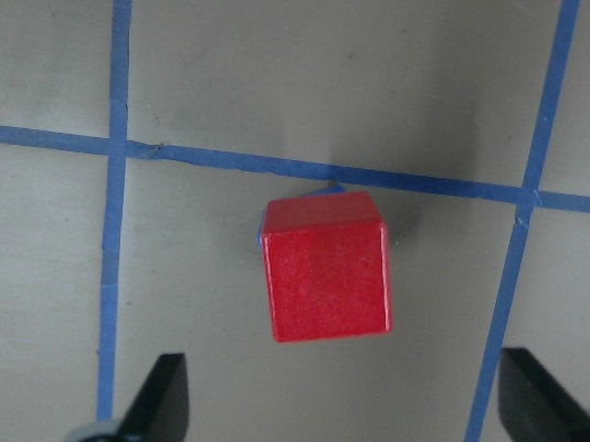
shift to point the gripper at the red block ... 0.003 m left, then 0.027 m up
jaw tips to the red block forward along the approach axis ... 0.046 m
